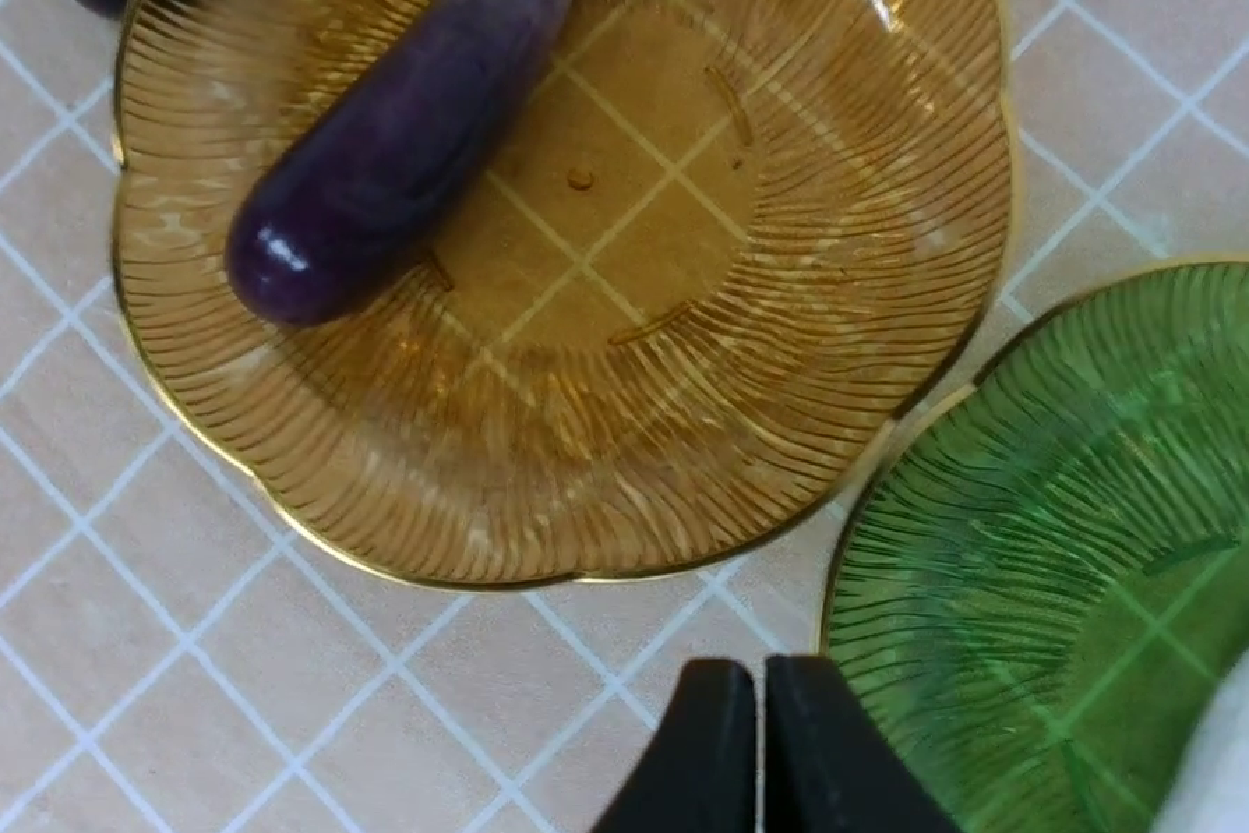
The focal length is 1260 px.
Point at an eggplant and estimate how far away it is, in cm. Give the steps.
Position in the image: (348, 201)
Endpoints: (375, 62), (486, 162)
Size in pixels = sqrt((486 - 375)^2 + (162 - 62)^2) = 149 px
Real size: about 4.0 cm
Depth = focal length * real size / size in pixels = 1260 * 4.0 / 149 = 33.8 cm
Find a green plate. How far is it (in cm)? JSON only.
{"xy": [1037, 655], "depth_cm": 35.4}
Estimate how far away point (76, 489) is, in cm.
37.3
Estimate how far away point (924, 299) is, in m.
0.35
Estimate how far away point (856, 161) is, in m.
0.38
